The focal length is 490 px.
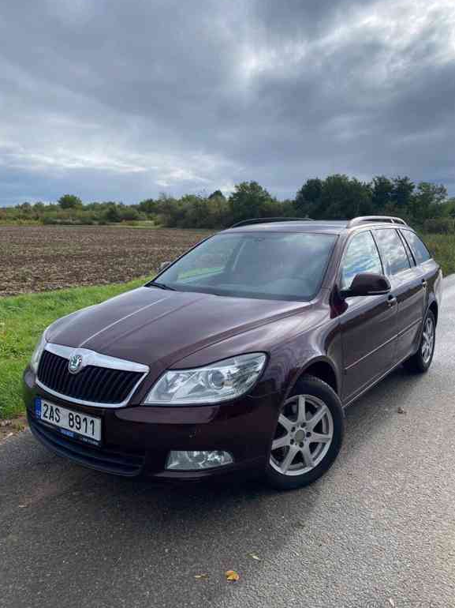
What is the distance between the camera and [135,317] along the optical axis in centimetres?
324

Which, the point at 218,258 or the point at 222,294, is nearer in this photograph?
the point at 222,294

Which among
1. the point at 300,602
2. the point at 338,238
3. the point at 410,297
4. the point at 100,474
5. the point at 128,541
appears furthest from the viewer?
the point at 410,297

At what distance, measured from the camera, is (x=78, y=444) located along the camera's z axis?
110 inches

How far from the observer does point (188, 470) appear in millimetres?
2569

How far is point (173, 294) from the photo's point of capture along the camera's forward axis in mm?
3739

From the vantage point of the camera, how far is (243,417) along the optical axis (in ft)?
8.57

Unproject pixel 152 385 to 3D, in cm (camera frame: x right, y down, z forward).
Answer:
(-39, 43, 258)

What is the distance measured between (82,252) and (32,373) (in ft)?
88.6

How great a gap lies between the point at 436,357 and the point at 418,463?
2.92m

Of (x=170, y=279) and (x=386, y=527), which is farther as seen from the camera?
(x=170, y=279)

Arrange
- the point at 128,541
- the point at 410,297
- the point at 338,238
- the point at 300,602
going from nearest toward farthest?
the point at 300,602 < the point at 128,541 < the point at 338,238 < the point at 410,297

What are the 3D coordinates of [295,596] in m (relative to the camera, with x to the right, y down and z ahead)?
(0.30, 1.31, 2.20)

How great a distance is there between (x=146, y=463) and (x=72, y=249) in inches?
1237

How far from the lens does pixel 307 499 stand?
2.98 meters

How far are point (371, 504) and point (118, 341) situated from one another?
5.81 ft

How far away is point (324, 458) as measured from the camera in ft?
10.4

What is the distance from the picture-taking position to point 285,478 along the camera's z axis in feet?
9.79

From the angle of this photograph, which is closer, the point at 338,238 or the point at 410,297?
the point at 338,238

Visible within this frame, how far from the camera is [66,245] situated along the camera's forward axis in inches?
1396

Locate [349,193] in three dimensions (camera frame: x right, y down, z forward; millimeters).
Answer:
(17373, -15744, 69954)

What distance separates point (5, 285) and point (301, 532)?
1269 cm

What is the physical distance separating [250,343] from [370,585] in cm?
131
